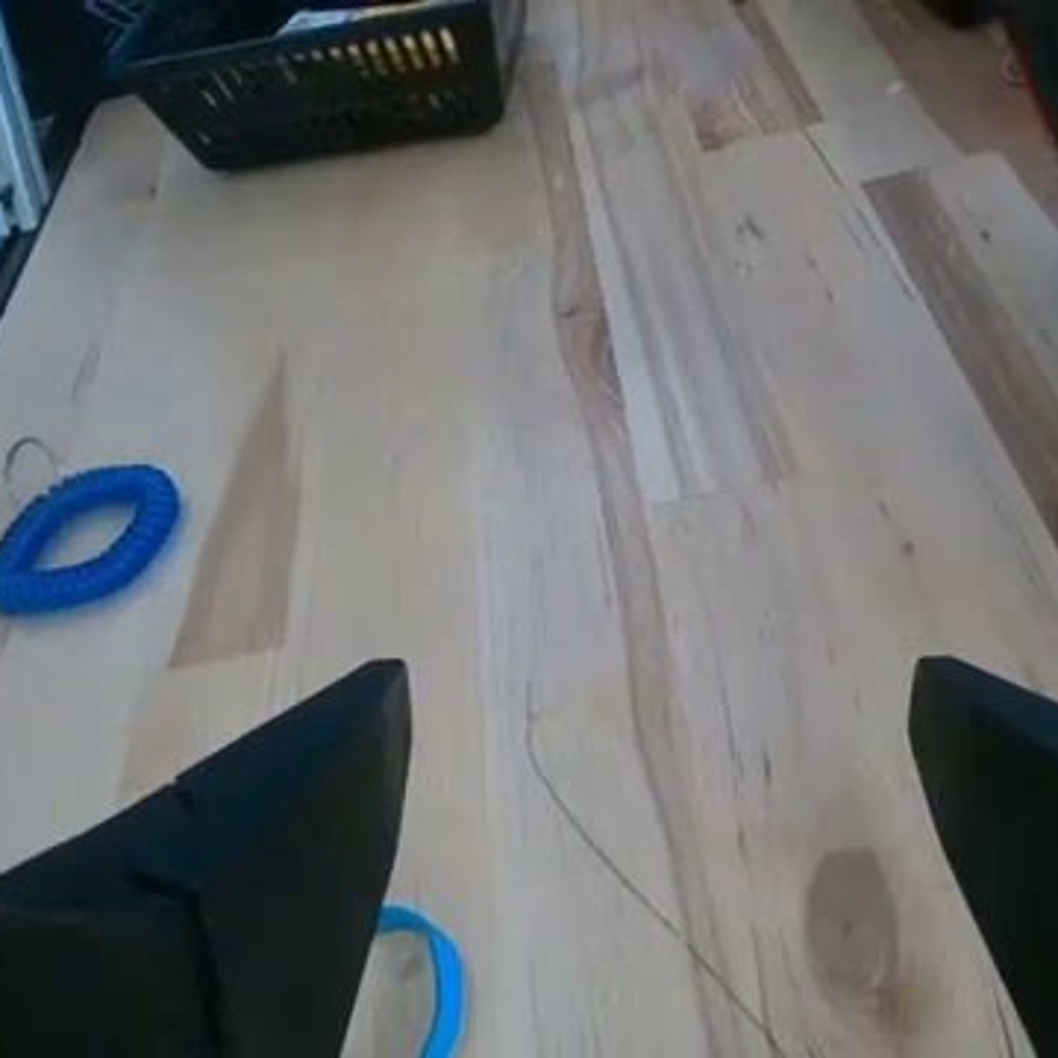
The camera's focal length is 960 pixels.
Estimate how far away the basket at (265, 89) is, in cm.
36.5
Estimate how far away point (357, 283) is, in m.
0.327
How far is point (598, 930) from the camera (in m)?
0.180
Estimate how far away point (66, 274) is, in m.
0.372
